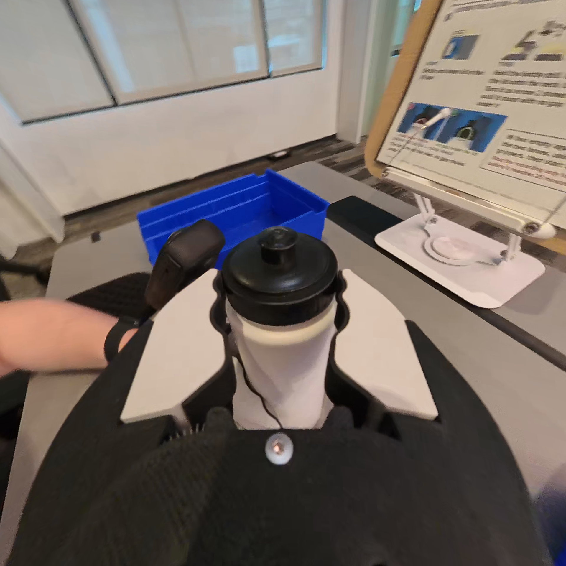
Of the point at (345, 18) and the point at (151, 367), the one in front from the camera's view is the point at (151, 367).
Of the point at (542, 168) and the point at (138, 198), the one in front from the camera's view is the point at (542, 168).
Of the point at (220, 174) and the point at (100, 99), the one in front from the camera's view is the point at (100, 99).
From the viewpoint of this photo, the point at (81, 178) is 2.20 meters away.
